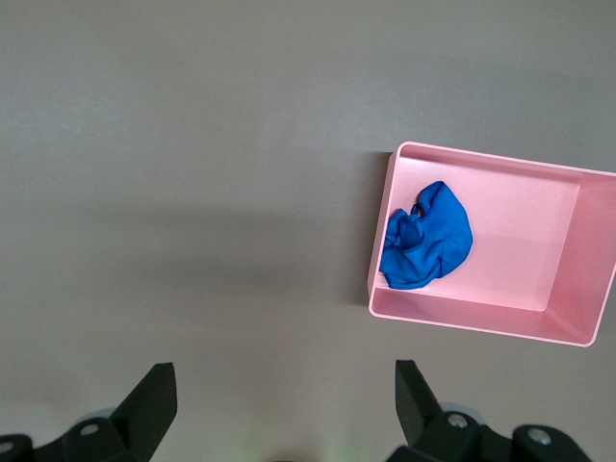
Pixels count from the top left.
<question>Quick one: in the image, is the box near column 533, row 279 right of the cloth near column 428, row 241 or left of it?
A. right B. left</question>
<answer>A</answer>
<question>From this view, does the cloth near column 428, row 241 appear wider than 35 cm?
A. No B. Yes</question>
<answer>A</answer>
